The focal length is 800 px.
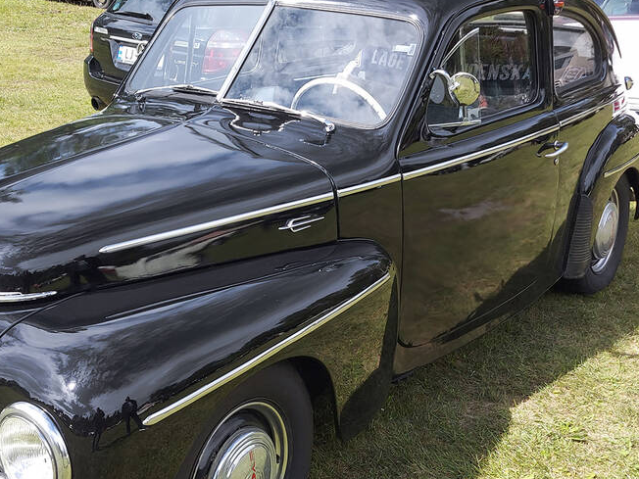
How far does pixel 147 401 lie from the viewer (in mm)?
2013

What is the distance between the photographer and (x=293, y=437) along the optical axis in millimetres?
2667

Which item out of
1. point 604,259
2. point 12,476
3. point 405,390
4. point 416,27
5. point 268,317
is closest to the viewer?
point 12,476

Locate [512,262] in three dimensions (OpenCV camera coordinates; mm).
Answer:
(898, 106, 3900)

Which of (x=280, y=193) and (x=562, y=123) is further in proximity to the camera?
(x=562, y=123)

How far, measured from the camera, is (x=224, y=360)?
7.25 ft

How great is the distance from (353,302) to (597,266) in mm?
2854

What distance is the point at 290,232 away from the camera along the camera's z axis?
2767 millimetres

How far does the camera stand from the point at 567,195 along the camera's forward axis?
14.3 ft

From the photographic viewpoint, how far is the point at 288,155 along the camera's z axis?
2.95 meters

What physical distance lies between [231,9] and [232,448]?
2.02 metres

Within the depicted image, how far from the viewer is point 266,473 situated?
102 inches

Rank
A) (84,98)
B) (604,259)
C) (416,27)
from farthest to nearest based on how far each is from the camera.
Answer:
1. (84,98)
2. (604,259)
3. (416,27)

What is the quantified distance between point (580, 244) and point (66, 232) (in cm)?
311

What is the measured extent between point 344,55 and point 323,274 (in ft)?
3.38

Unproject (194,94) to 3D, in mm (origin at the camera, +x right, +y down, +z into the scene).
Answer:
(-542, -627, 3436)

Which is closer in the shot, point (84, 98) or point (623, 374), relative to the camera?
point (623, 374)

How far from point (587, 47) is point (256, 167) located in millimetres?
2653

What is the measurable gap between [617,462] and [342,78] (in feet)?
6.42

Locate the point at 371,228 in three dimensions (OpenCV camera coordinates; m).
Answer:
(0.19, -0.04, 3.05)

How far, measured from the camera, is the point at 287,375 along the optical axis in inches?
101

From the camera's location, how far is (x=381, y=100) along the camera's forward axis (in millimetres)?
3176
